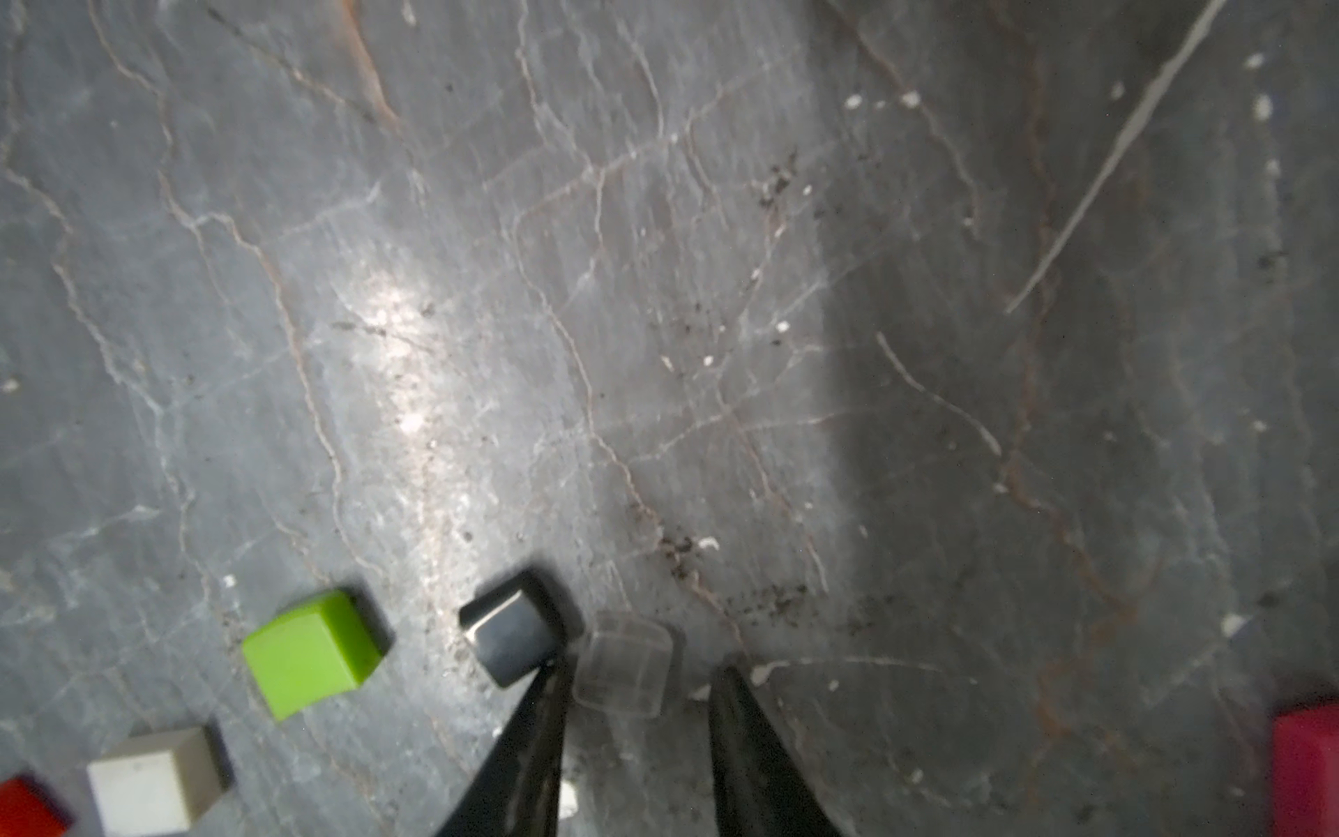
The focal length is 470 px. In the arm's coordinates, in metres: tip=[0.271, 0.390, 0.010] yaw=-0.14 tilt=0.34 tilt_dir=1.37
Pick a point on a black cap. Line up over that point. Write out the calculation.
Black cap: at (510, 626)
Going straight down, the gripper lands at: (649, 683)
Offset right in the image ≈ -0.027 m
Offset up in the image ≈ 0.014 m
Image right, in the arm's axes = (cos(yaw), sin(yaw)) = (cos(-0.14), sin(-0.14)) = (0.990, -0.140)
Image up, in the arm's axes = (-sin(yaw), cos(yaw)) = (0.140, 0.990)
Move = offset right * image right + offset up * image up = -0.027 * (0.990, -0.140) + 0.014 * (0.140, 0.990) = (-0.025, 0.018) m
Target = tip + move = (0.271, 0.390) + (-0.025, 0.018) = (0.246, 0.408) m
Length of the move = sqrt((-0.025)^2 + 0.018^2) = 0.031 m
Lined up before moving (within 0.02 m)? 0.031 >= 0.02, so no
